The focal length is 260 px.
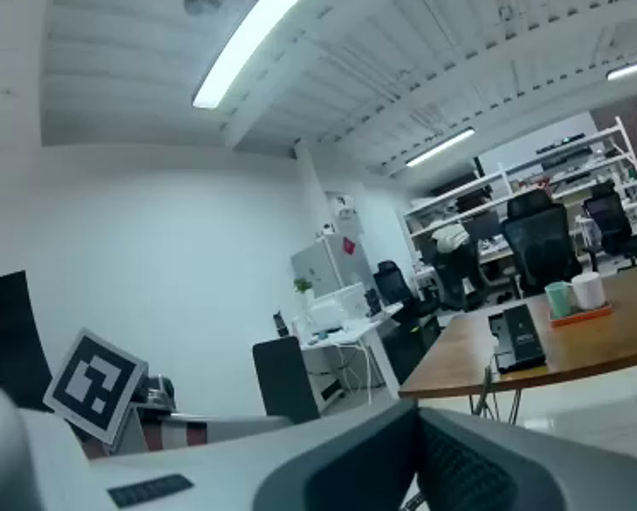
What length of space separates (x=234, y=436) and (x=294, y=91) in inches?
104.45

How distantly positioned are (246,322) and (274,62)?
79.05 inches

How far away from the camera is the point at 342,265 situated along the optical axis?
2.19 meters

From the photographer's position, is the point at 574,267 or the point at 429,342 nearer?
the point at 574,267

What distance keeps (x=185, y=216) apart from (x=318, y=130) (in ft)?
5.88

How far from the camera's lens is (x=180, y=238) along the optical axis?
2.03 m

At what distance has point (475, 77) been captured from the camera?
81.13 inches

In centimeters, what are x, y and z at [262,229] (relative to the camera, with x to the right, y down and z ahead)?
(-52.9, -23.8, 253.3)

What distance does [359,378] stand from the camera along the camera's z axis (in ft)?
6.85

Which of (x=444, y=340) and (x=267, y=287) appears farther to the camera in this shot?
(x=267, y=287)

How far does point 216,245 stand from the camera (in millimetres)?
2200

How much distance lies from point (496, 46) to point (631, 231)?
7.647 ft

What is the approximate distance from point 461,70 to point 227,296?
3046 millimetres

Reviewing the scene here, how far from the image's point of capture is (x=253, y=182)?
2.65 metres

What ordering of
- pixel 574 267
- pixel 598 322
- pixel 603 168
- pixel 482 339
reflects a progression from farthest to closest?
pixel 603 168 → pixel 574 267 → pixel 482 339 → pixel 598 322

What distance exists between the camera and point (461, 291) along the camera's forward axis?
6.686ft

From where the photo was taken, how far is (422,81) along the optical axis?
2.33 meters

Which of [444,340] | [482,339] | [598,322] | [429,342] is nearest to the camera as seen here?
[598,322]

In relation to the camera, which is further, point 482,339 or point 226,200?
point 226,200

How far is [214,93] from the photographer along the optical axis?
5.062 ft

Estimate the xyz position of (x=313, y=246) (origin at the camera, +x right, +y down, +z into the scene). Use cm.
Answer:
(-4.5, -7.3, 227.1)

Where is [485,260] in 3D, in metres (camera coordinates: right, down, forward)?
(1.973, 0.037, 2.634)

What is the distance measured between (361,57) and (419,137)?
2105 mm
